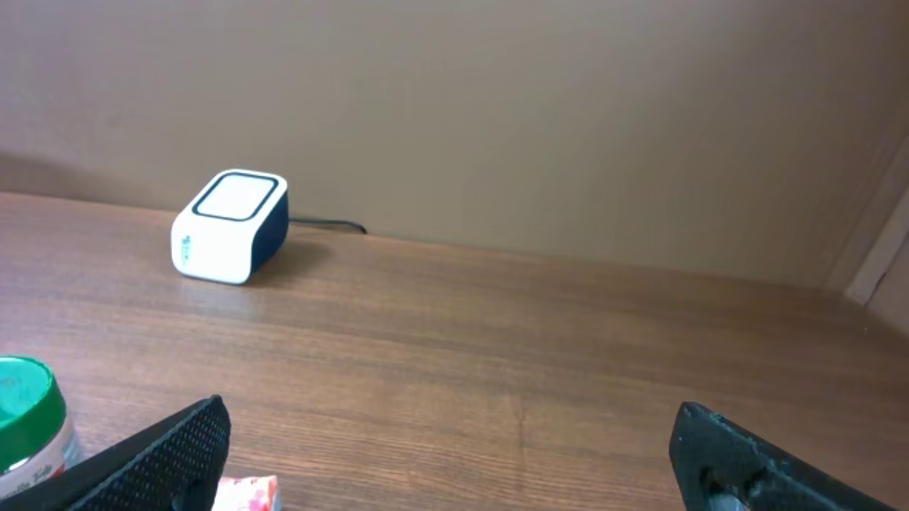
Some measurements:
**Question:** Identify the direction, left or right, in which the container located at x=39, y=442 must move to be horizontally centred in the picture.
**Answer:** right

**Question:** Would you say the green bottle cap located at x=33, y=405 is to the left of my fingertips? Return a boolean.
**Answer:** true

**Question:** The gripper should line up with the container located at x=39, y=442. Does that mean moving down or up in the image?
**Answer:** down

